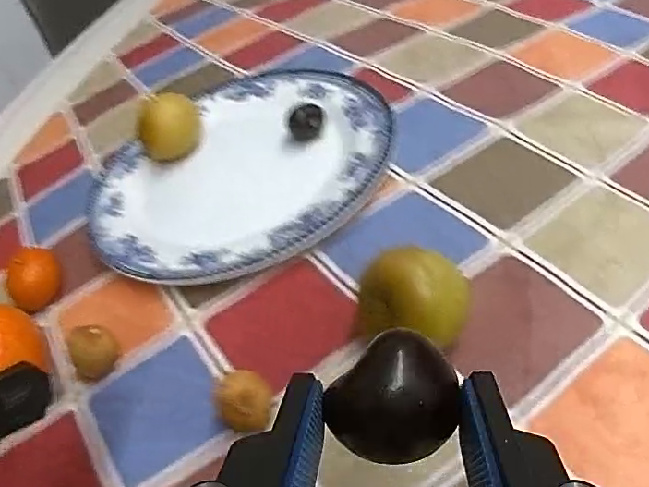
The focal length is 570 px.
Would the dark plum seen at x=394, y=407 go between two walls 1.4 cm apart?
nope
